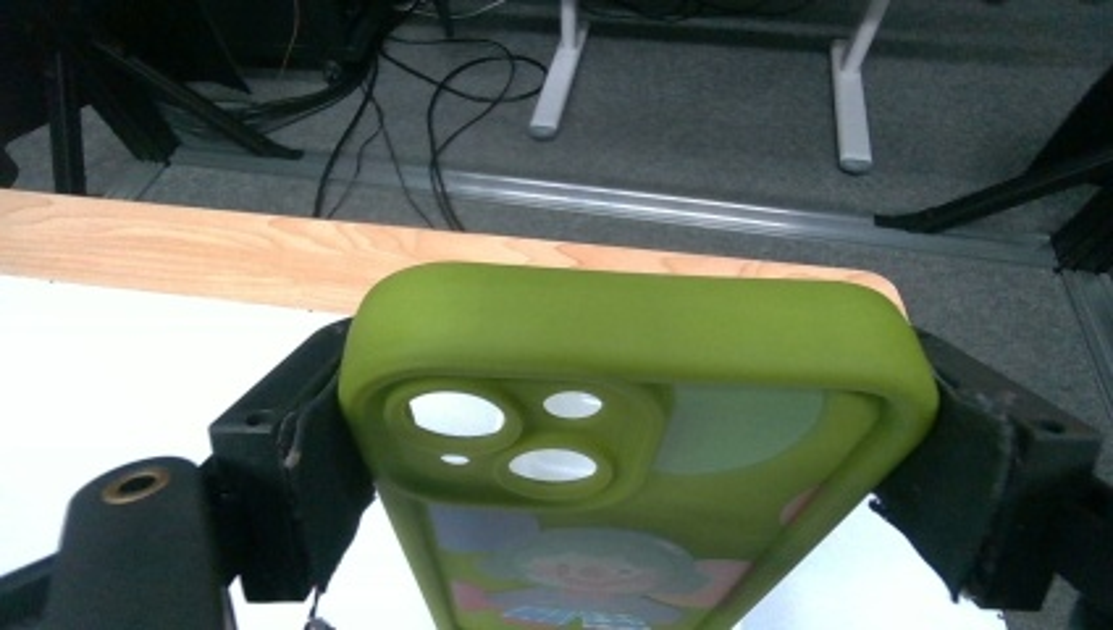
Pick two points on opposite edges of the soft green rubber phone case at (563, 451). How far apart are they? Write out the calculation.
Real size: about 7.1 cm
Opposite edges: (358, 441), (887, 467)
Apparent size = sqrt((887 - 358)^2 + (467 - 441)^2) = 530 px
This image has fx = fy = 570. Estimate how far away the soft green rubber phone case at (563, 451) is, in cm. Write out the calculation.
Depth = focal length * real size / apparent size = 570 * 7.1 / 530 = 7.6 cm
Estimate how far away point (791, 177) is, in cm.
133.6
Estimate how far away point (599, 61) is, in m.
1.594
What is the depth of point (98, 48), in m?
1.202
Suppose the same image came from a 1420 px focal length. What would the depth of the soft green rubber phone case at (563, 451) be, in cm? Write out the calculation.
Depth = focal length * real size / apparent size = 1420 * 7.1 / 530 = 19.0 cm
